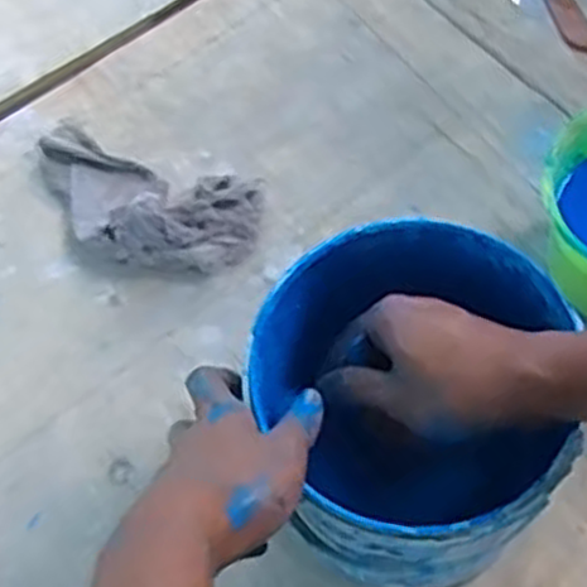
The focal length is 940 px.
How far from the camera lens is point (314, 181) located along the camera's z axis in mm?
752

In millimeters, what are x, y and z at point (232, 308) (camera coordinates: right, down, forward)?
(-46, 12, 720)

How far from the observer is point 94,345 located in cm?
70.1

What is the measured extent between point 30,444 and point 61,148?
0.791 feet

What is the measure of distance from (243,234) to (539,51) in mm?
291

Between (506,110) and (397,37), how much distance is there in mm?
119

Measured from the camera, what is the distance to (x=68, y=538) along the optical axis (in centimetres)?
65.0

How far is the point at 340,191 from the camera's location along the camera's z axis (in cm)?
74.9

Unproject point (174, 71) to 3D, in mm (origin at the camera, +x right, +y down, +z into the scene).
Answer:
(-100, -188, 802)

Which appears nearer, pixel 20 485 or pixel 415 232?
pixel 415 232

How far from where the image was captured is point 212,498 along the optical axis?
39.5cm

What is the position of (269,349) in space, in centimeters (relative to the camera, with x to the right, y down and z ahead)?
(-1.3, 3.0, 51.0)

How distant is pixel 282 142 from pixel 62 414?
275mm

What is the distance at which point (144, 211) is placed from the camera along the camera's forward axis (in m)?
0.706

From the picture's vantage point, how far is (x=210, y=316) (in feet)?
2.347

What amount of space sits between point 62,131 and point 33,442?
10.06 inches

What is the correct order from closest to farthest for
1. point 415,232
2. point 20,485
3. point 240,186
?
point 415,232
point 20,485
point 240,186

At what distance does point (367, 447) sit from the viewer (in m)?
0.557

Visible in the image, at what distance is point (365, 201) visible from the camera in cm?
74.5

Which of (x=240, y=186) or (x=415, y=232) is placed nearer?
(x=415, y=232)

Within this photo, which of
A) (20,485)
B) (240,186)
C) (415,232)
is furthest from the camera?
(240,186)

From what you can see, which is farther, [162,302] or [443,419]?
[162,302]

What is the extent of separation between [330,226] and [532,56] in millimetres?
223
